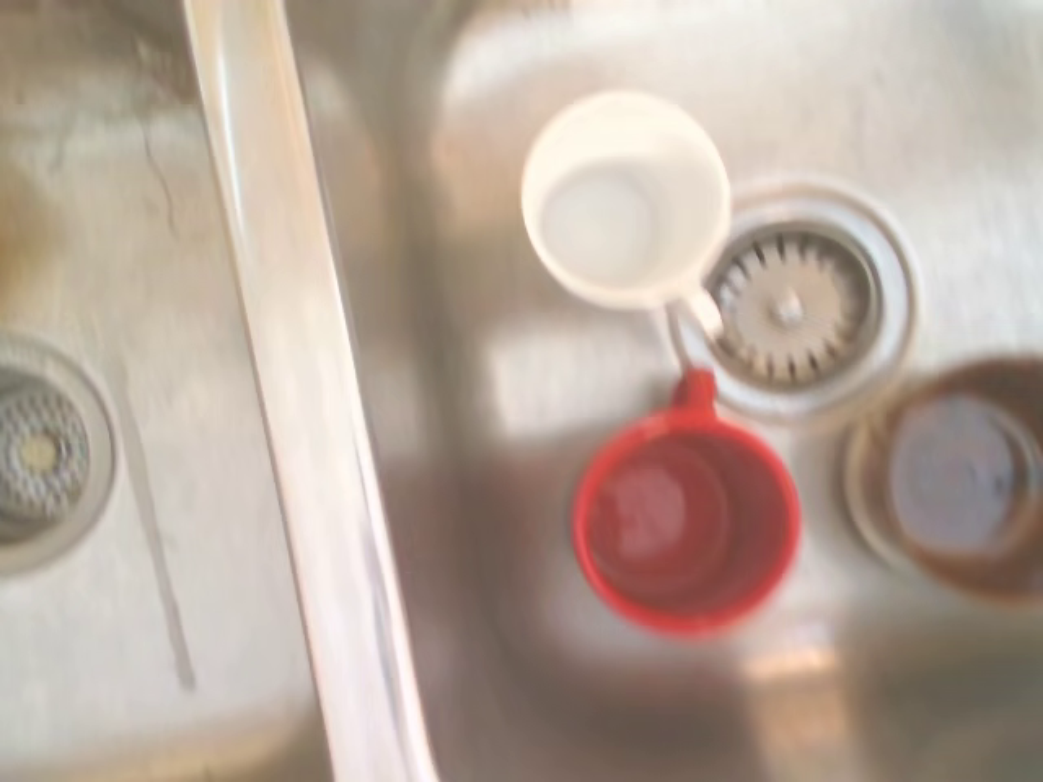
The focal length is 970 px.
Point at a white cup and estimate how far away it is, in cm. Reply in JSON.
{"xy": [626, 197], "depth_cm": 47.8}
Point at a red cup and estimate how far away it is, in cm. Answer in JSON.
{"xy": [685, 518], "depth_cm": 49.3}
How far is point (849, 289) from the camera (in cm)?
49.5
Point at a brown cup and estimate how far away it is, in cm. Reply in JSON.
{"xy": [955, 471], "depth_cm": 48.4}
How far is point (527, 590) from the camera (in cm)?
49.5
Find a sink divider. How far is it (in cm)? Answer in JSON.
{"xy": [310, 424], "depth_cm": 28.0}
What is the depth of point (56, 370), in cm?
48.9
